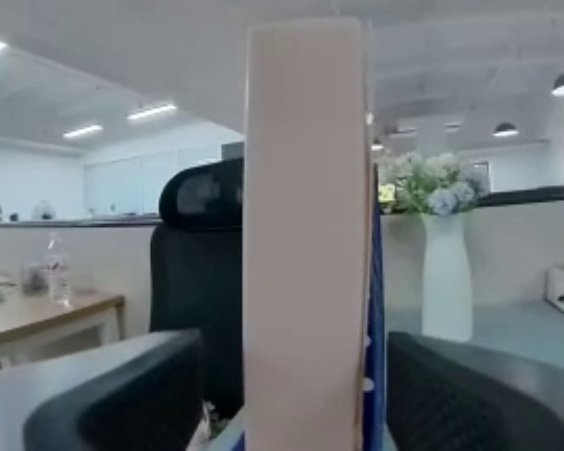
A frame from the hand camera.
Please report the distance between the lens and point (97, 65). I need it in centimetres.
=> 222.1 centimetres
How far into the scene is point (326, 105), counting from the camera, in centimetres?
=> 8.7 centimetres
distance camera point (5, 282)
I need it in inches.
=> 42.2 inches
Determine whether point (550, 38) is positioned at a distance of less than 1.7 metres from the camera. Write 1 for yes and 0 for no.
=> 0
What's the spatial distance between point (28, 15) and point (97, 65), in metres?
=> 0.717 metres
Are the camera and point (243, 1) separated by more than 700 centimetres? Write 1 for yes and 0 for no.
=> 0
